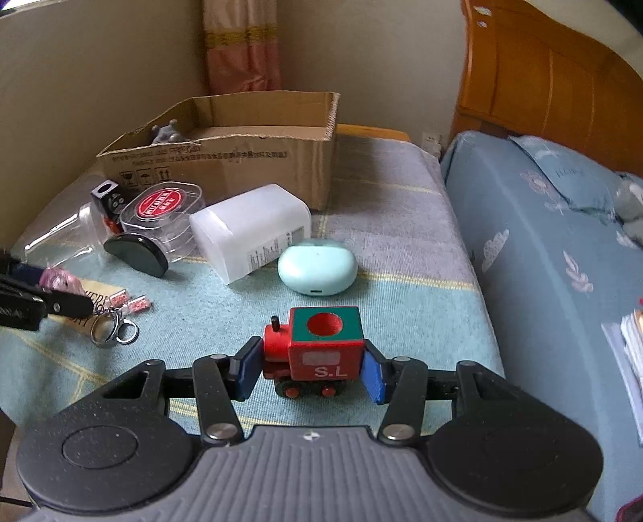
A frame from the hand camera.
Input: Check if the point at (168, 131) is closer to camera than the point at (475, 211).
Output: Yes
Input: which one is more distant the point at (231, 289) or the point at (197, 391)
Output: The point at (231, 289)
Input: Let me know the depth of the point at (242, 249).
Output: Roughly 0.211 meters
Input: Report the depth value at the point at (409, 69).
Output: Roughly 0.946 meters
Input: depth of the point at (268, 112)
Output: Roughly 0.438 meters
